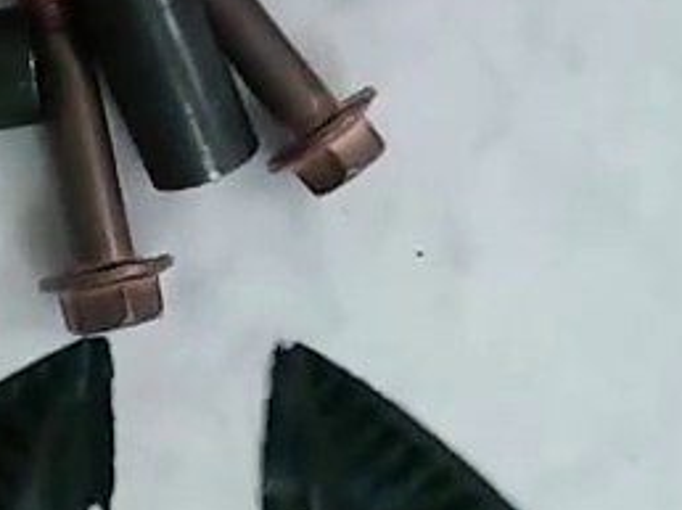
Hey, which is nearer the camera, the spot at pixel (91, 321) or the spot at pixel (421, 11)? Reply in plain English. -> The nearer one is the spot at pixel (91, 321).
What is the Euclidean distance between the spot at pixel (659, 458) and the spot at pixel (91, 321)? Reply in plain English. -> ~10.6 cm
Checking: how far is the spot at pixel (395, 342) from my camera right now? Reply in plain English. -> 20.4 cm or so.
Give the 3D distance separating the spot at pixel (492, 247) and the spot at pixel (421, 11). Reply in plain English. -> About 4.2 cm apart.
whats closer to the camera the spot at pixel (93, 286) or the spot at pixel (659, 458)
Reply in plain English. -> The spot at pixel (93, 286) is in front.
